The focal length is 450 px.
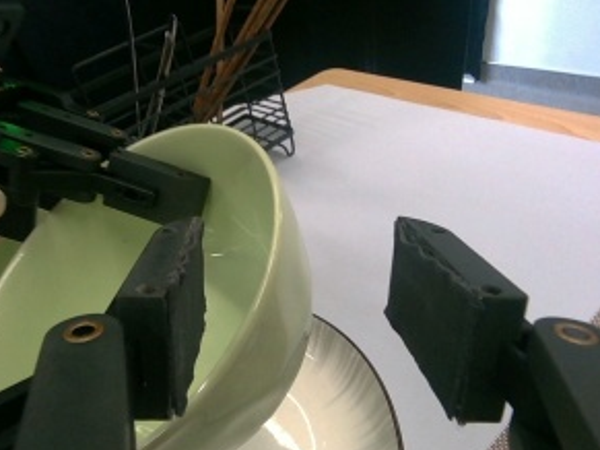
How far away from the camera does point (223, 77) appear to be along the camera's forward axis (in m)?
0.395

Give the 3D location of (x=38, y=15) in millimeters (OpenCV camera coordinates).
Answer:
(-594, -476, 959)

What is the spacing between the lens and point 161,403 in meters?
0.070

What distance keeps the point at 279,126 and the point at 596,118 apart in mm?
307

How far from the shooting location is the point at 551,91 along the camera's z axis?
1.755 m

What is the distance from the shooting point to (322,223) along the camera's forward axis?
37.6 centimetres

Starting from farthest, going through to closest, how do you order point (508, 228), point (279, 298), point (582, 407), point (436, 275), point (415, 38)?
point (415, 38) > point (508, 228) > point (279, 298) > point (436, 275) > point (582, 407)

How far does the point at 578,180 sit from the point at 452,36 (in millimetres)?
1189

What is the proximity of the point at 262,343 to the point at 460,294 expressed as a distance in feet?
0.166

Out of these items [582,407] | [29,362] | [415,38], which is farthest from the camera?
[415,38]

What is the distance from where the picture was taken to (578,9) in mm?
1575

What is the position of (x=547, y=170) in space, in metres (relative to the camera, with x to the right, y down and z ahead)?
(0.199, -0.044, 0.381)

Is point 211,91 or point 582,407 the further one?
point 211,91

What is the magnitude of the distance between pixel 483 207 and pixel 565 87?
1.677 m

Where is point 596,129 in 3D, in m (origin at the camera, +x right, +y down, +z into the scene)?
(0.275, -0.089, 0.443)

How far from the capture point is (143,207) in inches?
6.81

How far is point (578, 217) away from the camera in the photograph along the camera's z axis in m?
0.334

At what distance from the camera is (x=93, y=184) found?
166 millimetres

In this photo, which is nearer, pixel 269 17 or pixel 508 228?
pixel 508 228

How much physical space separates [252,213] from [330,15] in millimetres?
1475

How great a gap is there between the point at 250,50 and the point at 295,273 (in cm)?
31.4

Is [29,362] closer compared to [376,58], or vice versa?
[29,362]

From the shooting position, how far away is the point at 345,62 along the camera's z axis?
1588 mm
